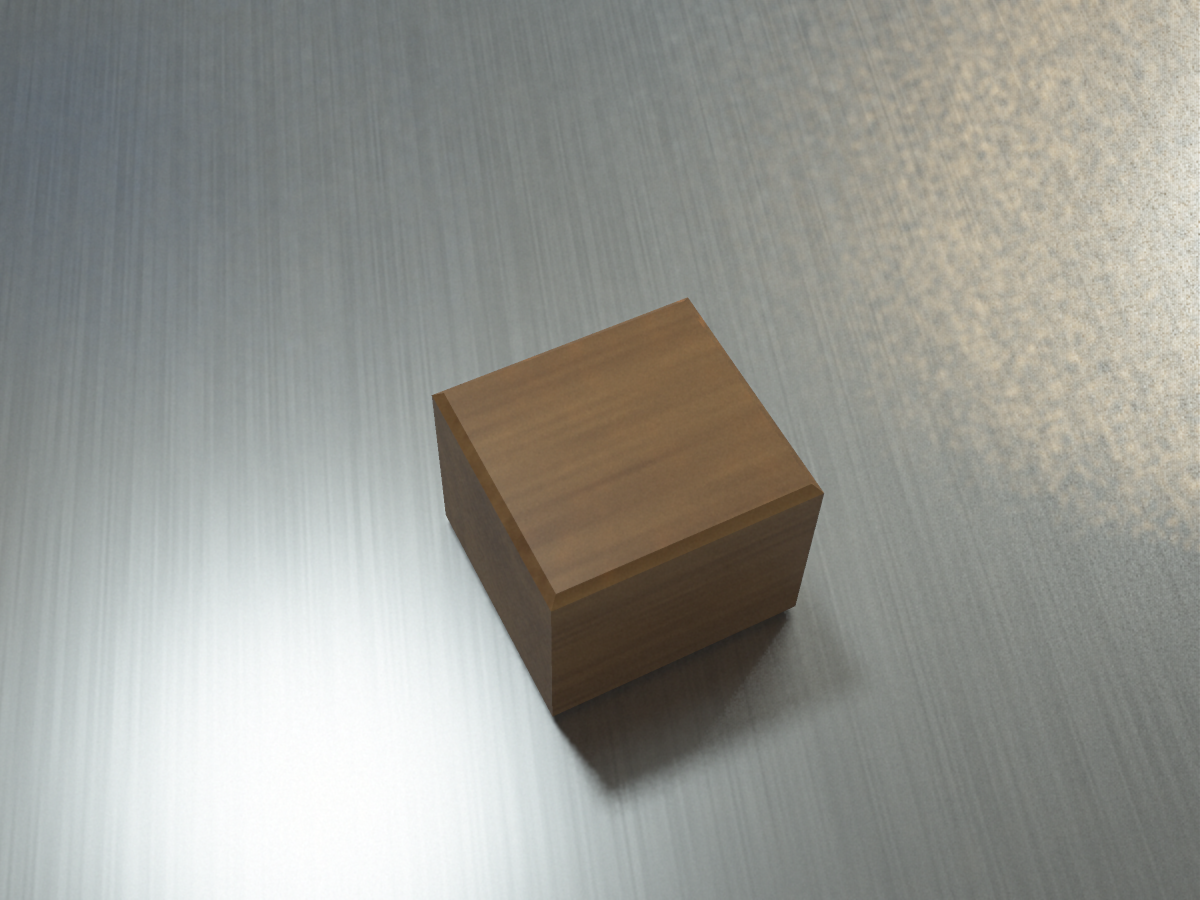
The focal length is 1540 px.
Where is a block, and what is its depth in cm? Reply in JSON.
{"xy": [624, 501], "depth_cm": 20.3}
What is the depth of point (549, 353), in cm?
21.7
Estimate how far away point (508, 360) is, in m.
0.259
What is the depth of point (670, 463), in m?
0.206
